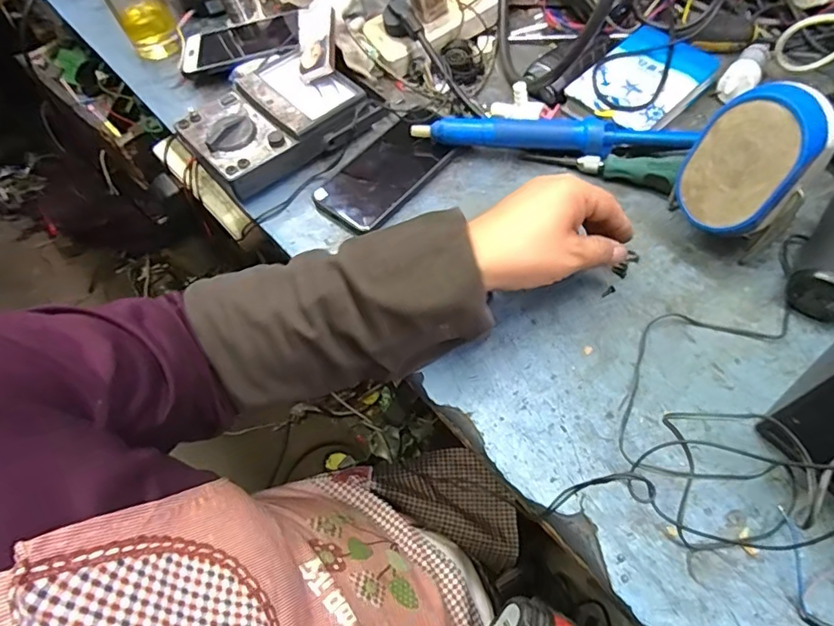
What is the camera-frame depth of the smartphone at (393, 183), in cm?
51.3
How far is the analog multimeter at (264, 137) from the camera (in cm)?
53.3
